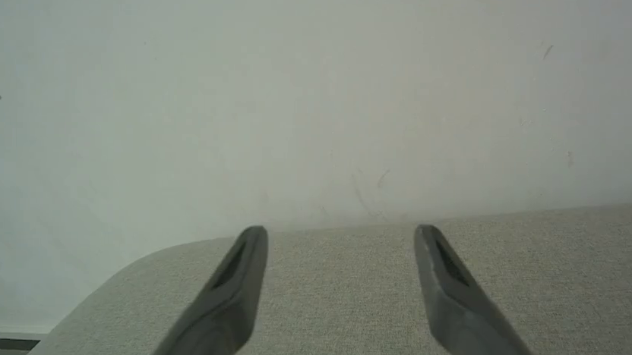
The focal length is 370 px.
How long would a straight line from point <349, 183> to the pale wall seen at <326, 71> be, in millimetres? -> Roughly 153 millimetres in a straight line.
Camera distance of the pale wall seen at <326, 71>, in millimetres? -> It's about 428 millimetres away.
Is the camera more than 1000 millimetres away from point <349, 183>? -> No.
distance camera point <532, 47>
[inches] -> Depth: 14.4 inches.
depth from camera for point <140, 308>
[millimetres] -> Somewhere near 374 millimetres.
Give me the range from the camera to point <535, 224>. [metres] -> 0.289 metres from the camera.
